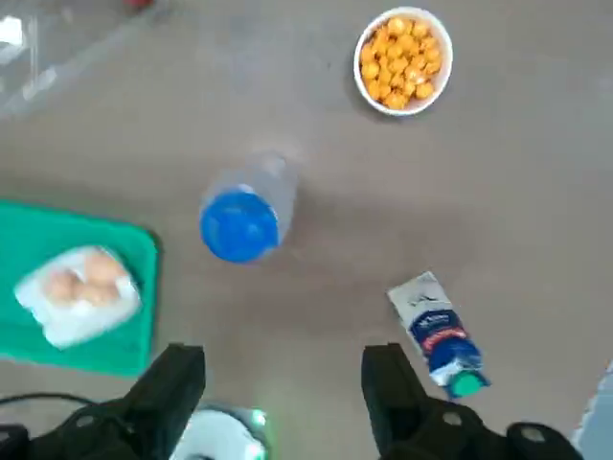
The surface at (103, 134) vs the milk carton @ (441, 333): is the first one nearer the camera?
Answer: no
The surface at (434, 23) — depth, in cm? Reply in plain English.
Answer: The camera sees the surface at (434, 23) at a depth of 42.2 cm.
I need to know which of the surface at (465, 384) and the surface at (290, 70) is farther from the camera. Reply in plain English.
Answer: Of the surface at (465, 384) and the surface at (290, 70), the more distant from the viewpoint is the surface at (290, 70).
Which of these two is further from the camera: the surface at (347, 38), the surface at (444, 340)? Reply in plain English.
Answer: Between the surface at (347, 38) and the surface at (444, 340), the object deeper in the scene is the surface at (347, 38).
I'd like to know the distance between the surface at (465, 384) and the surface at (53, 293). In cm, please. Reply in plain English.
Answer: A straight line from the surface at (465, 384) to the surface at (53, 293) would be 59.5 cm long.
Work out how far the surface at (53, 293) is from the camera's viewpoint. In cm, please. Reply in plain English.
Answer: The camera sees the surface at (53, 293) at a depth of 56.3 cm.
